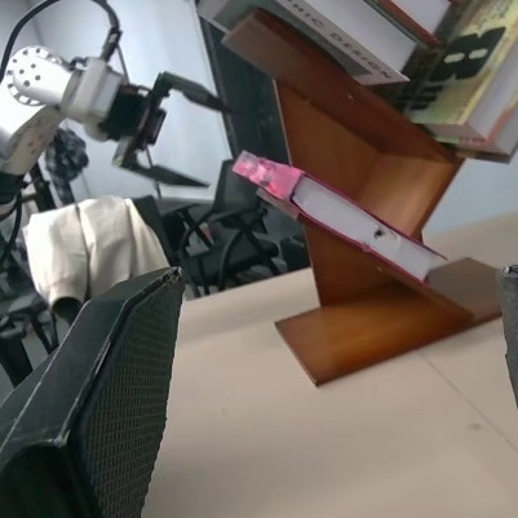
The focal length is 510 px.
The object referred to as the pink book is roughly 23.3 cm long.
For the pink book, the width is 3.6 cm.
